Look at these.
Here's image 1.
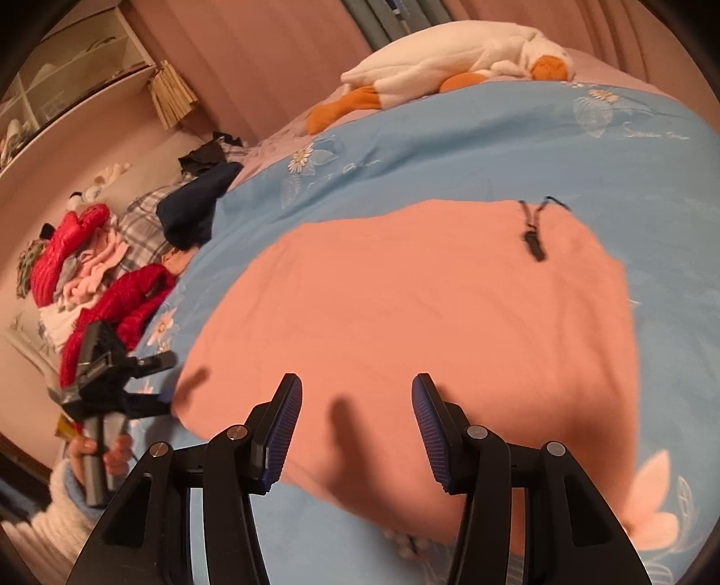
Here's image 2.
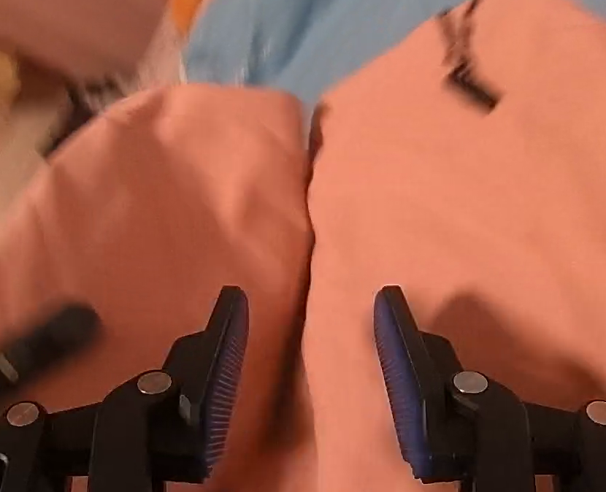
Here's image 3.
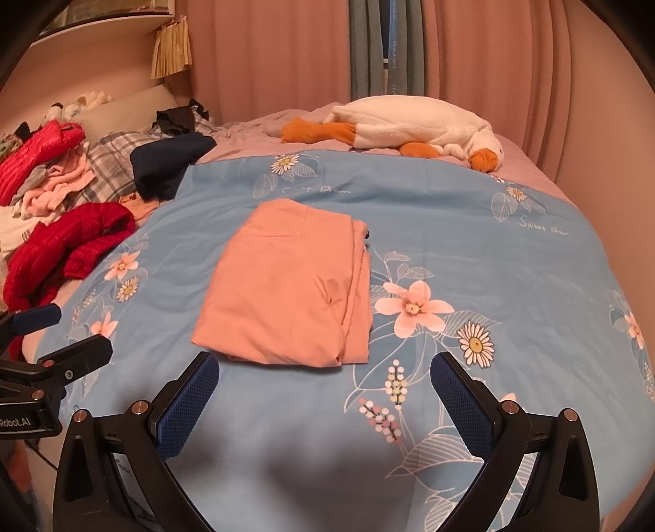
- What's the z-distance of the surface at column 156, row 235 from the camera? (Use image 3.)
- Around 51.5 cm.
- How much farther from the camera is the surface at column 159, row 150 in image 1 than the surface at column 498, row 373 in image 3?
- 78.6 cm.
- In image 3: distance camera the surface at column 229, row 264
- Around 31.2 cm.
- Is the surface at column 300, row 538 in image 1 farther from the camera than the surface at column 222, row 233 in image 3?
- Nope.
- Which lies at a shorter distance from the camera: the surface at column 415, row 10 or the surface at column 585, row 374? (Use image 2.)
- The surface at column 585, row 374.
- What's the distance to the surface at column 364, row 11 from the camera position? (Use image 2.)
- Around 32.5 cm.
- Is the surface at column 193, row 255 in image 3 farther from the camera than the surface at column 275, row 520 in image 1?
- Yep.
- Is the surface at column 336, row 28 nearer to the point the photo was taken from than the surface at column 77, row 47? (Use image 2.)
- Yep.
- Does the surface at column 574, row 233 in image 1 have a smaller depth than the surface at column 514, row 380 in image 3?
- Yep.
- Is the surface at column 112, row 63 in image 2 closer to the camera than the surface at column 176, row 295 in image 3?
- Nope.
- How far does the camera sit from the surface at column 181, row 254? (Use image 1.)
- Around 73.2 cm.
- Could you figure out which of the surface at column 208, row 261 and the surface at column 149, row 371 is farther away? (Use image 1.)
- The surface at column 208, row 261.
